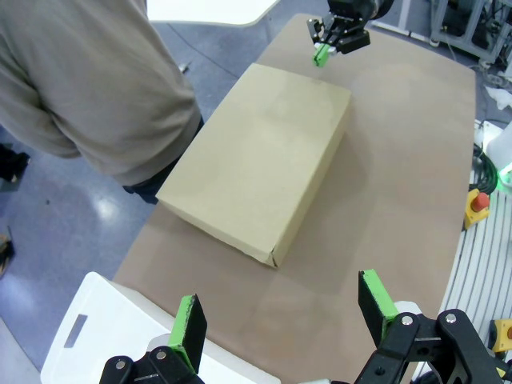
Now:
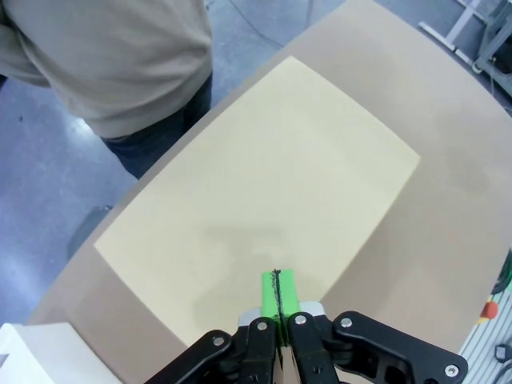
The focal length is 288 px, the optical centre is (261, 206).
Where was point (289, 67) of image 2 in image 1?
[254, 68]
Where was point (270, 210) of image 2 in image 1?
[264, 142]
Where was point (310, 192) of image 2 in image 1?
[286, 126]
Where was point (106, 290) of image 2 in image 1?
[166, 253]
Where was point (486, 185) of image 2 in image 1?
[433, 105]
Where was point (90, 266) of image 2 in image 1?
[150, 240]
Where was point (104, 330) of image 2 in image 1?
[169, 286]
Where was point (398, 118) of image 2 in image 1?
[344, 83]
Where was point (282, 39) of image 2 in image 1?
hidden
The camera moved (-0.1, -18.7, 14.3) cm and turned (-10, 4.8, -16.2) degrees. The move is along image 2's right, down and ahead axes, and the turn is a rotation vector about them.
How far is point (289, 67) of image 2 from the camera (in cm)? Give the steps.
Match in image 1: (254, 68)
Lens distortion: too large to triangulate
Depth: about 34.0 cm
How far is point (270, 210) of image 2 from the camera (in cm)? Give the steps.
Match in image 1: (264, 142)
Lens distortion: small
With the camera's turn undone = (264, 142) rotated by (10, -4.8, 16.2) degrees = (266, 87)
Parallax in y = 87 - 210 = -123 px
Pixels from centre = 87 - 206 = -119 px
Depth = (focal length * move down - pixels from centre * move ahead) / parallax = (288 * (-18.7) - (-119) * 14.3) / (-123) = (-5385.6 - (-1701.7)) / (-123) = -3683.9 / (-123) = 30.0 cm
